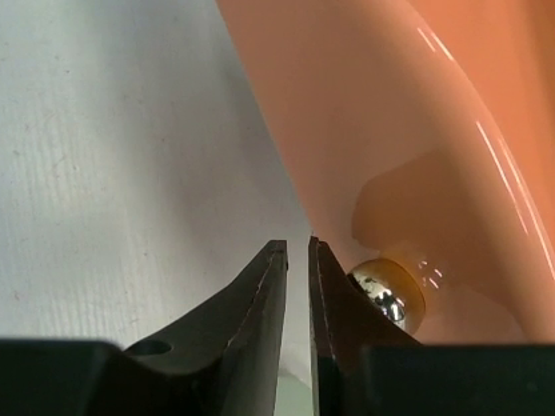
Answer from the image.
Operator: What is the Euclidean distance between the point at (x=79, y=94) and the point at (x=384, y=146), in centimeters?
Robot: 21.8 cm.
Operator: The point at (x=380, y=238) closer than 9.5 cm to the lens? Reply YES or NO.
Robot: NO.
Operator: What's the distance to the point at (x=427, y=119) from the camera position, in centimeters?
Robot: 11.2 cm.
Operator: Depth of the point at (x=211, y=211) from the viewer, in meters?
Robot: 0.328 m.
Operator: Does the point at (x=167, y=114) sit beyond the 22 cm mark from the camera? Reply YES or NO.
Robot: YES.
